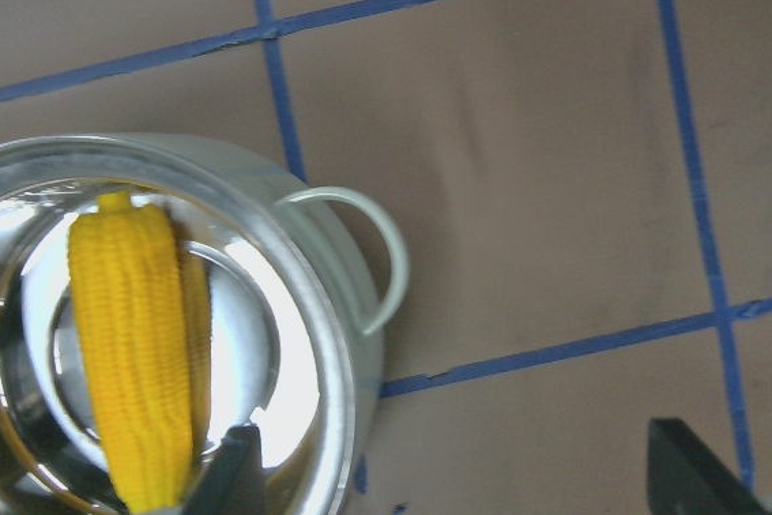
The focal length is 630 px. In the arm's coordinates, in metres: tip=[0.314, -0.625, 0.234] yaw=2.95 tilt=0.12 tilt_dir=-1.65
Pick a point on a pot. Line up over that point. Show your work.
Pot: pixel (300, 315)
Going straight down, the gripper lands at: (432, 305)
Offset right in the image ≈ -0.060 m
Offset up in the image ≈ 0.015 m
Image right, in the arm's axes = (cos(yaw), sin(yaw)) = (cos(2.95), sin(2.95)) = (-0.982, 0.190)
Image up, in the arm's axes = (-sin(yaw), cos(yaw)) = (-0.190, -0.982)
Move = offset right · image right + offset up · image up = -0.060 · (-0.982, 0.190) + 0.015 · (-0.190, -0.982) = (0.056, -0.026) m
Goal = tip + move = (0.314, -0.625) + (0.056, -0.026) = (0.370, -0.651) m
Length of the move = √(0.056² + (-0.026)²) = 0.062 m
Lined up before moving (within 0.02 m)? 0.062 ≥ 0.02, so no
